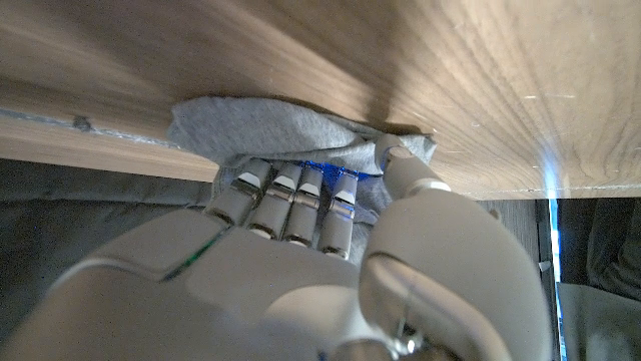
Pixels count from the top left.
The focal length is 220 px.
> Tell me the distance from the viewpoint to the grey cloth at <270, 130>. [m] Answer in a sentence. Don't guess: give "none" if it isn't shown.
The grey cloth at <270, 130> is at a depth of 0.10 m.
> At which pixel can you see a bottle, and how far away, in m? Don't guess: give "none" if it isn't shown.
none
